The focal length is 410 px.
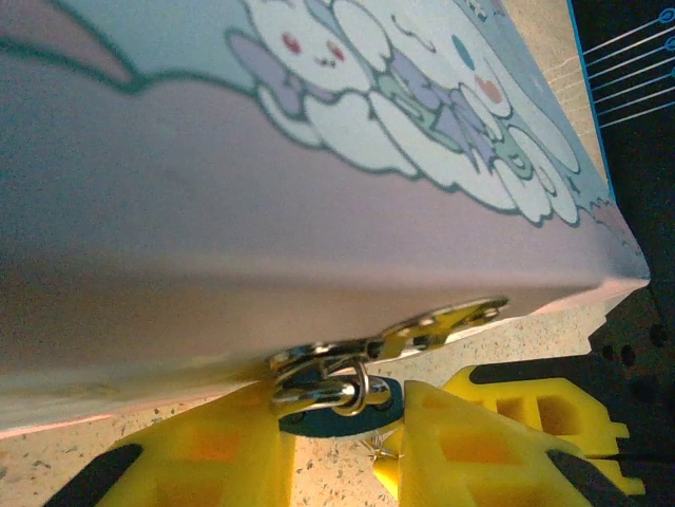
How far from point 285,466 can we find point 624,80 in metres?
0.693

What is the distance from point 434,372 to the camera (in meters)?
0.210

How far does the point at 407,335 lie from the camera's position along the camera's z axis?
0.242 feet

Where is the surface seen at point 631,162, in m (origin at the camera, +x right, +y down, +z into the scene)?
(0.411, -0.127, 0.568)

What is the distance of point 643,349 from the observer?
0.121m

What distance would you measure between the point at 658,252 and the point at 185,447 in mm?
678

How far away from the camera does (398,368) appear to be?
0.625ft

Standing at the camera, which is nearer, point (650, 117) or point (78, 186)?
point (78, 186)

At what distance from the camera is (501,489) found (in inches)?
2.26

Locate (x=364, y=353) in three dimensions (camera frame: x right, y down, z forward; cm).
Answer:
(0.5, 1.8, 7.6)

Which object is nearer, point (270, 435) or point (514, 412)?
point (270, 435)

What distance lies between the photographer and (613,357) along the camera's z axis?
0.136 meters

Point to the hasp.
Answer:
[442,322]

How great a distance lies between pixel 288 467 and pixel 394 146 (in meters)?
0.067

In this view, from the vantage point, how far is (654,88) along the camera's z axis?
54.0cm

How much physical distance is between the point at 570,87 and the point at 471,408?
53.2 cm

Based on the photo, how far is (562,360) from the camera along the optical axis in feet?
0.384

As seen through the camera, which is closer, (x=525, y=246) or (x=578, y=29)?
(x=525, y=246)

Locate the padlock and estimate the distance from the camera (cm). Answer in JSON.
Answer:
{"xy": [385, 400], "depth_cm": 8.0}
